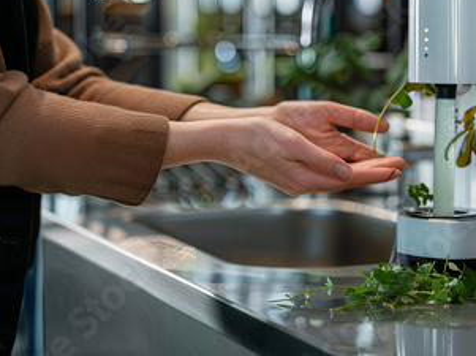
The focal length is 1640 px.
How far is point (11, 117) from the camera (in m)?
1.331
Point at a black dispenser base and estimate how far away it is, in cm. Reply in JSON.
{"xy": [473, 265], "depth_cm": 134.2}
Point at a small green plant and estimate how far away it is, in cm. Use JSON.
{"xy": [411, 287], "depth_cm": 129.8}
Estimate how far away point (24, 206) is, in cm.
147.2
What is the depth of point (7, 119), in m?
1.329
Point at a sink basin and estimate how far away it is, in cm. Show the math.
Pixel: (285, 234)
Opposite edges: (133, 219), (392, 234)
Span in the image = √((392 − 133)² + (234 − 219)²) = 259 px
Physical span ≈ 29.6 cm
Depth = focal length × physical span ÷ span in the image = 1640 × 29.6 ÷ 259 = 187.4 cm
